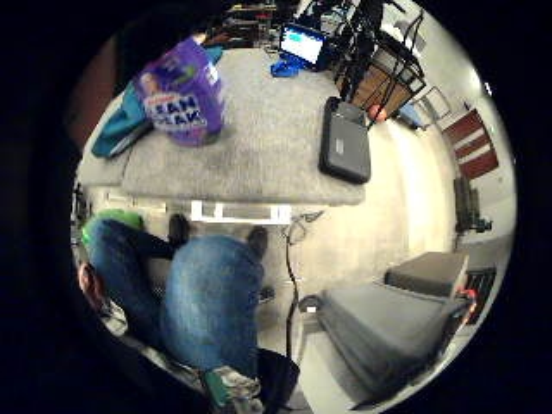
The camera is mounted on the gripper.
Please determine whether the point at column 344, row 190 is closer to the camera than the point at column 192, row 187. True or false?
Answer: False
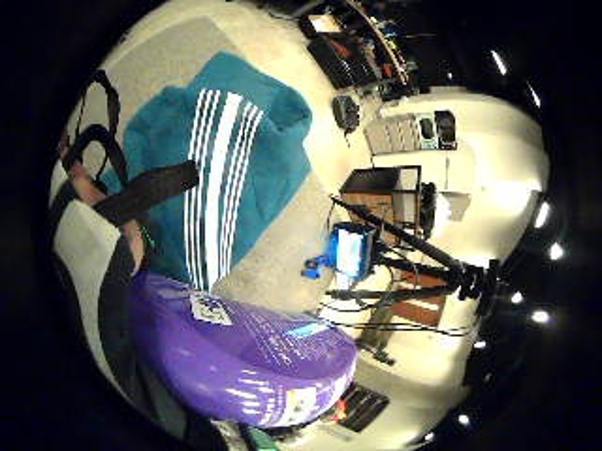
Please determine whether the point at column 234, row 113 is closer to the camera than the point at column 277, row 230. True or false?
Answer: True
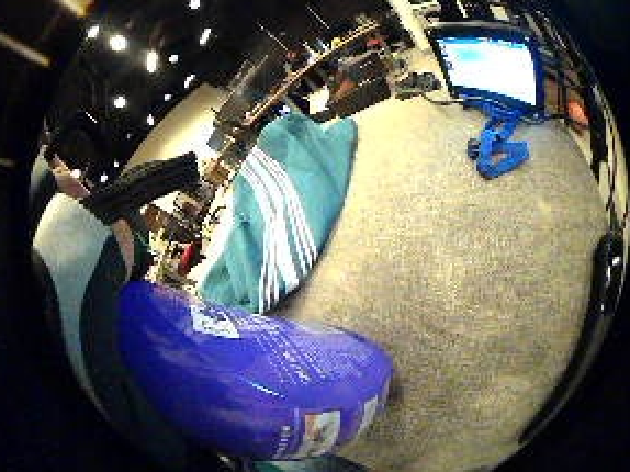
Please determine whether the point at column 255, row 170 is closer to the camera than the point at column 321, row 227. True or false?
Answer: False
